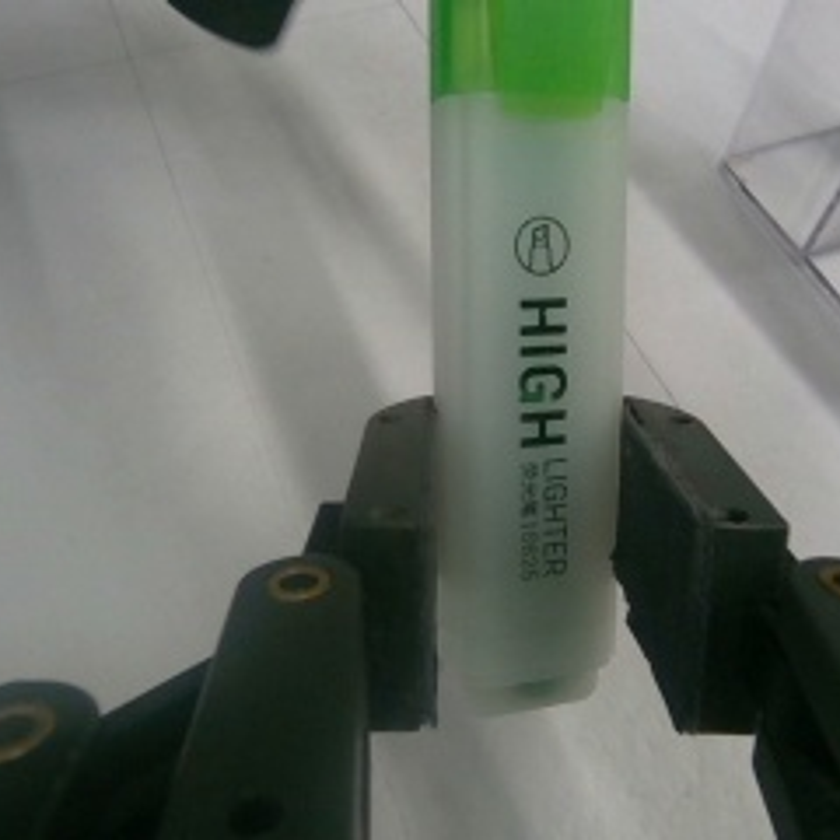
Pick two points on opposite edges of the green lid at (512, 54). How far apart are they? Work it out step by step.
Real span ≈ 2.0 cm
Edges: (432, 54), (628, 54)
Apparent span = 628 - 432 = 196 px
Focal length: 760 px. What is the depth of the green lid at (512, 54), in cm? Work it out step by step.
Depth = focal length * real span / apparent span = 760 * 2.0 / 196 = 7.8 cm
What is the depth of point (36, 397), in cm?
17.4
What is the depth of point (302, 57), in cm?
24.4
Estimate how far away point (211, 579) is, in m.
0.154
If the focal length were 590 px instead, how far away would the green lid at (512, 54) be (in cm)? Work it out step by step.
Depth = focal length * real span / apparent span = 590 * 2.0 / 196 = 6.0 cm
